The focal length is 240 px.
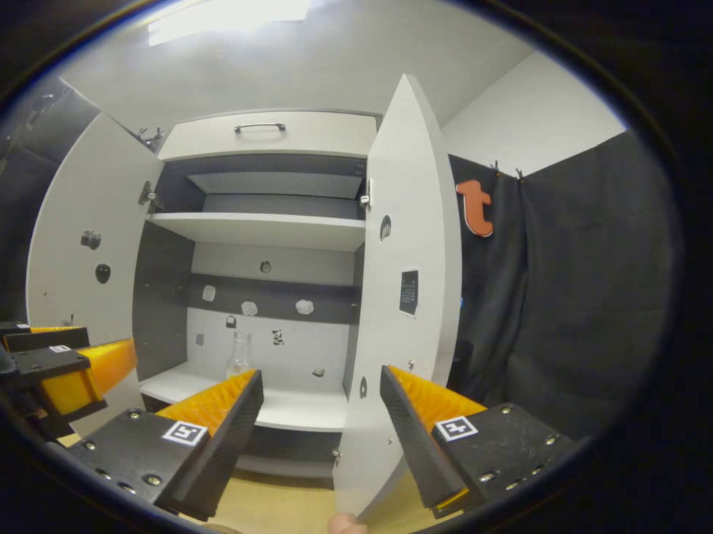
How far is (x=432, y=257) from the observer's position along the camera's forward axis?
18.1 cm

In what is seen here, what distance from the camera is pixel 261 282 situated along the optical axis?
67.8cm

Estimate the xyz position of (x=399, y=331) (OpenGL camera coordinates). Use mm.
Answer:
(45, -73, -231)

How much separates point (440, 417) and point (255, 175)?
604mm

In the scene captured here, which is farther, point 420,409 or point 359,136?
point 359,136

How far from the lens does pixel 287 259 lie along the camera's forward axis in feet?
2.286

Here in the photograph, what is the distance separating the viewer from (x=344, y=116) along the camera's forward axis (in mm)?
434

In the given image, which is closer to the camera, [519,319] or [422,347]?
[422,347]

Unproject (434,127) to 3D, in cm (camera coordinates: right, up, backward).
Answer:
(8.0, 14.6, -18.1)

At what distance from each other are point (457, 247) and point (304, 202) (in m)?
0.589

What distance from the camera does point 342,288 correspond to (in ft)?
2.350

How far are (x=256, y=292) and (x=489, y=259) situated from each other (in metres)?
0.850

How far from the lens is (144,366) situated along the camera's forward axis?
1.105 ft

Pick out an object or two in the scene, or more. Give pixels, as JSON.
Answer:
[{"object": "bottle", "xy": [238, 357]}]

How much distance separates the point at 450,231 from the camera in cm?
16.5

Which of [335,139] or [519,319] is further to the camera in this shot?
[519,319]

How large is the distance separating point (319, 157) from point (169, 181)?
0.362 metres

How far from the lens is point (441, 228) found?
168 mm
